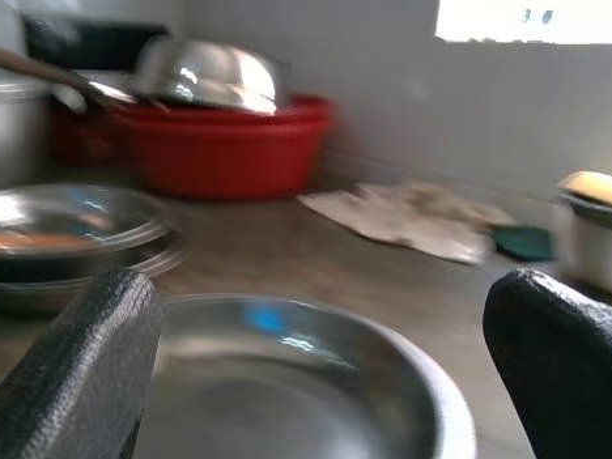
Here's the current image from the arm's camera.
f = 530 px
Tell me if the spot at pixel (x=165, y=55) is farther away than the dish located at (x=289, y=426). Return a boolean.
True
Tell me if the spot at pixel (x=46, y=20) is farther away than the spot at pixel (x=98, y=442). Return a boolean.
True
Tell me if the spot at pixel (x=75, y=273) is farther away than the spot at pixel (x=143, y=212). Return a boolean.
False
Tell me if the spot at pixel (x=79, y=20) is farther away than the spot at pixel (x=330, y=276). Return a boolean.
True
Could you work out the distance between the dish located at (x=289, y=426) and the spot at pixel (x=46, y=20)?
Straight line: 35.1 inches.
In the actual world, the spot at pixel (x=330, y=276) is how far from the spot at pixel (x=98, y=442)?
They're about 14.4 inches apart.
